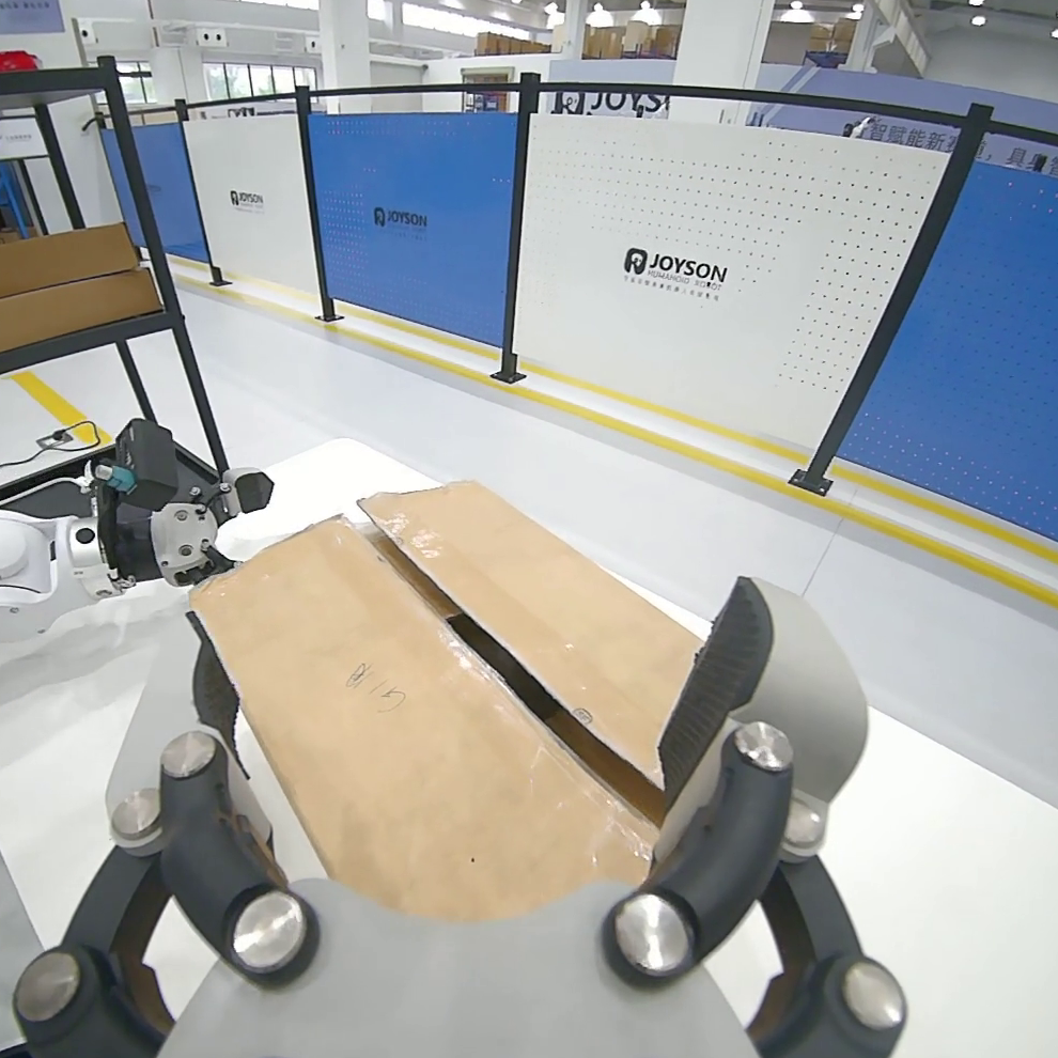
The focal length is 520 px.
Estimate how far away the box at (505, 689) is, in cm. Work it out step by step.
Actual size ≈ 23.3 cm
Endpoints: (289, 798), (660, 612)
Apparent size = √((660 − 289)² + (798 − 612)²) = 415 px
Distance from the camera = focal length × actual size ÷ apparent size = 520 × 23.3 ÷ 415 = 29.2 cm
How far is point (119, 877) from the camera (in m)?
0.077
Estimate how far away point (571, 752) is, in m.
0.253
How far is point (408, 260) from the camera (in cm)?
261.6
